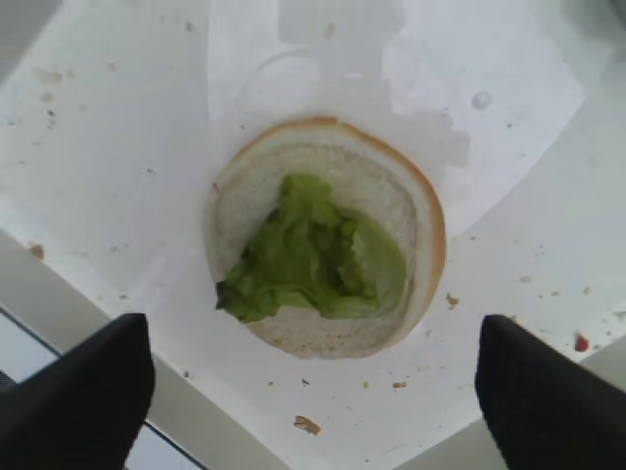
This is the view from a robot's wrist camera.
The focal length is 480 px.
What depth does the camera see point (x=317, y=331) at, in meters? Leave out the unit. 0.190
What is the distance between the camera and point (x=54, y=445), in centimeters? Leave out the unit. 7.9
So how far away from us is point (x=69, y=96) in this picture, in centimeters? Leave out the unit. 17.3
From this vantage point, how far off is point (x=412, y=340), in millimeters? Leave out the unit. 207
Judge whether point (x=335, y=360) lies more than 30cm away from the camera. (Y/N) N
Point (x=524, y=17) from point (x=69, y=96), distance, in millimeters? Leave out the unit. 157
